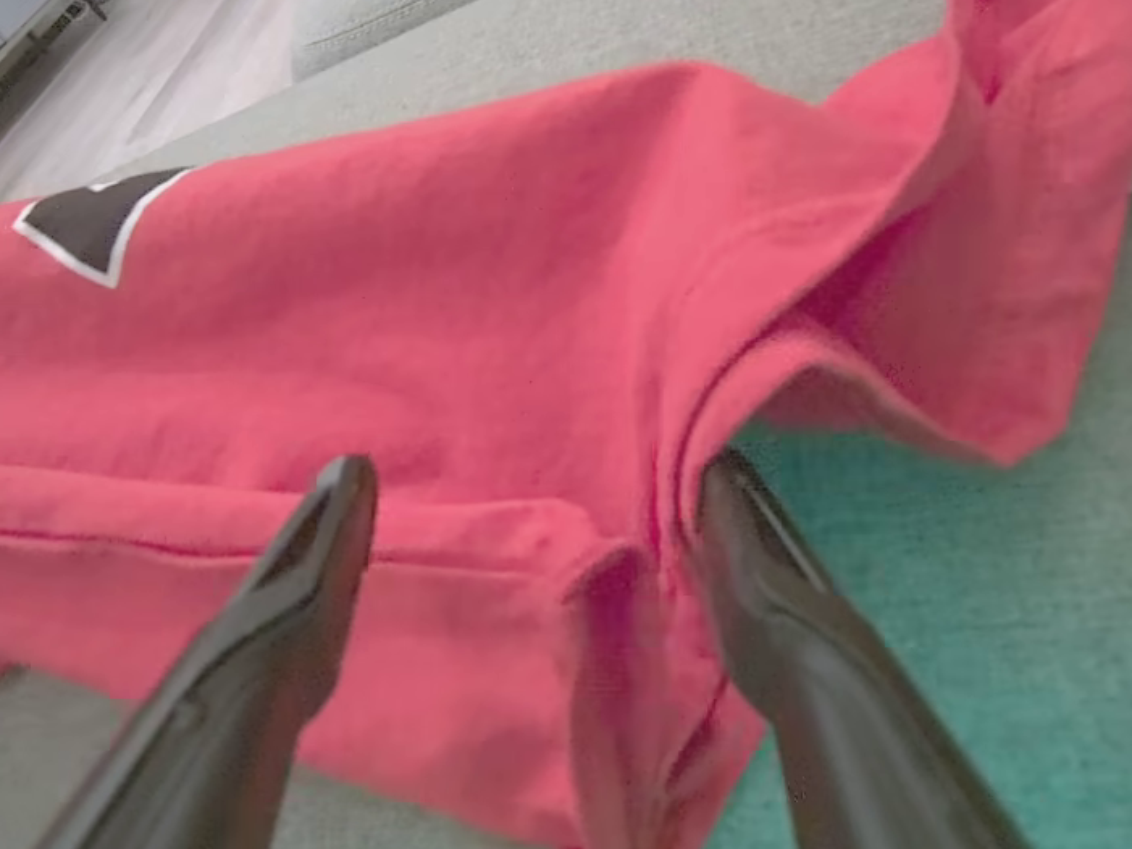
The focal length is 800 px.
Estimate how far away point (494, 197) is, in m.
0.142
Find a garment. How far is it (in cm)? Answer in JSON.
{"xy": [10, 417], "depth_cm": 17.3}
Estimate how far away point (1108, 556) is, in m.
0.113
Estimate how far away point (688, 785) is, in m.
0.118
